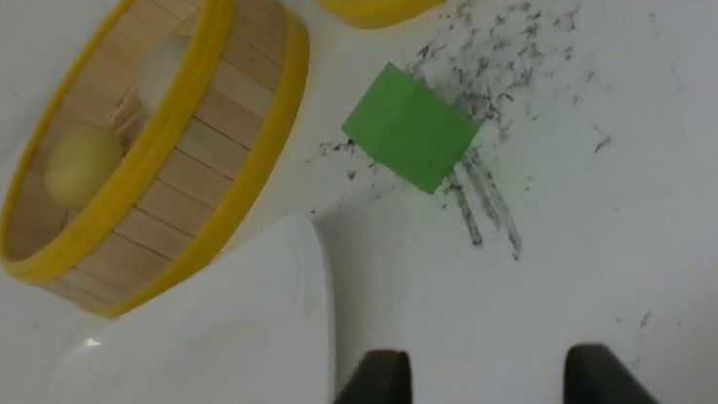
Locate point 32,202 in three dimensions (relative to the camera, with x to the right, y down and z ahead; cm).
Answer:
(-18.4, 0.0, 51.9)

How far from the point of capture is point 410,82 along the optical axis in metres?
0.327

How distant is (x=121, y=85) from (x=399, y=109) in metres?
0.271

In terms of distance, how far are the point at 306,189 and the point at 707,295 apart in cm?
22.5

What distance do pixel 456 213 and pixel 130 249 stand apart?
0.179 m

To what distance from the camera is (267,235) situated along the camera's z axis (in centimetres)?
39.5

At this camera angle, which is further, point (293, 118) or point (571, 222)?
point (293, 118)

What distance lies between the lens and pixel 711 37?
10.72 inches

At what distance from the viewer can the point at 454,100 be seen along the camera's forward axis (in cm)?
36.4

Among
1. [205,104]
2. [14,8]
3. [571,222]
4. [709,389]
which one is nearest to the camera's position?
[709,389]

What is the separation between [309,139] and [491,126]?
129mm

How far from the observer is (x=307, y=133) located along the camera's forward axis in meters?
0.447

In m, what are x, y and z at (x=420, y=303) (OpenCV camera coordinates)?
(0.023, 0.037, 0.324)

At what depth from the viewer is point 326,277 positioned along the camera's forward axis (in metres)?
0.352

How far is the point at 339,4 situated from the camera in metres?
0.432

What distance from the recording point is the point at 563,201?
0.954ft

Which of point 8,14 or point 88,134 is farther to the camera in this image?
point 8,14

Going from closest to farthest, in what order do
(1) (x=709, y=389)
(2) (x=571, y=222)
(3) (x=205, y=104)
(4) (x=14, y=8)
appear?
(1) (x=709, y=389) < (2) (x=571, y=222) < (3) (x=205, y=104) < (4) (x=14, y=8)

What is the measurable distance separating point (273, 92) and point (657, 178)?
0.235m

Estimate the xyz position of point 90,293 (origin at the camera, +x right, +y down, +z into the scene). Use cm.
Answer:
(-13.4, 4.6, 45.8)

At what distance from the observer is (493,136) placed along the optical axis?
0.334m

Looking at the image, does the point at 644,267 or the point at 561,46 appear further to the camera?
the point at 561,46

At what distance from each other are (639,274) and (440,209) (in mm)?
100
